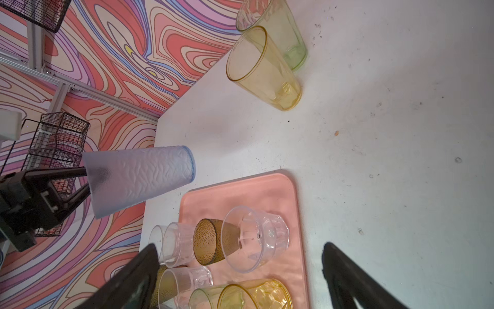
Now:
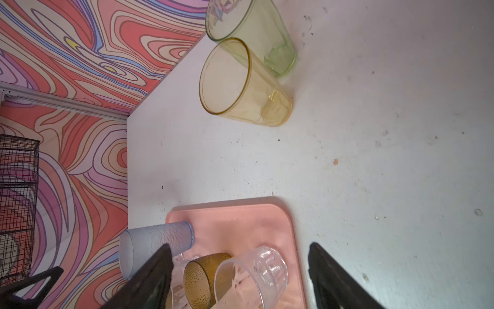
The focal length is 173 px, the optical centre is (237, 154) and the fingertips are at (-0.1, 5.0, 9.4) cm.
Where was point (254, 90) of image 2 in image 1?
[268, 62]
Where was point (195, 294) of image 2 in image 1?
[201, 253]
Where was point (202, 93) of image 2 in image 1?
[228, 69]
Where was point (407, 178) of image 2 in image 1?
[397, 139]
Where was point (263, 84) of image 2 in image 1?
[276, 60]
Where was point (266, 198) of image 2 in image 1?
[274, 172]
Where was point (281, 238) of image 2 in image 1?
[285, 205]
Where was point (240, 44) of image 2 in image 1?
[260, 31]
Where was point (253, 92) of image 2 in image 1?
[267, 66]
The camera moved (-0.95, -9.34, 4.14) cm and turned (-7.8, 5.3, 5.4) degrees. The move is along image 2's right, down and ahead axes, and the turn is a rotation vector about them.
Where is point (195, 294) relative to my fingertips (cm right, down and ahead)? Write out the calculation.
In image 1: (201, 253)
Lens distortion: small
Without the rotation = (201, 253) rotated by (7.8, -5.3, -5.4) degrees = (195, 229)
Disparity in y = 229 - 294 = -65 px
Pixels from centre = 229 - 154 = 75 px
Depth = (focal length · move down - pixels from centre · move ahead) / disparity = (173 · (-9.34) - 75 · 4.14) / (-65) = (-1615.82 - 310.5) / (-65) = -1926.32 / (-65) = 29.6 cm
Right of the camera ≈ -7.2 cm
Down from the camera ≈ 22.5 cm
Offset = (right, down, depth) - fingertips = (-7.2, 22.5, 29.6) - (-0.1, 5.0, 9.4) = (-7.1, 17.5, 20.2) cm
Would the fingertips close on that exact spot? no
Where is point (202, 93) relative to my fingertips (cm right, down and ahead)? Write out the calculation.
In image 1: (228, 69)
Lens distortion: small, but non-square pixels can throw off triangulation
Depth by eye ≈ 22.7 cm
Right of the camera ≈ -4.5 cm
Down from the camera ≈ -7.5 cm
Offset = (right, down, depth) - fingertips = (-4.5, -7.5, 22.7) - (-0.1, 5.0, 9.4) = (-4.4, -12.5, 13.3) cm
Would the fingertips close on that exact spot? no
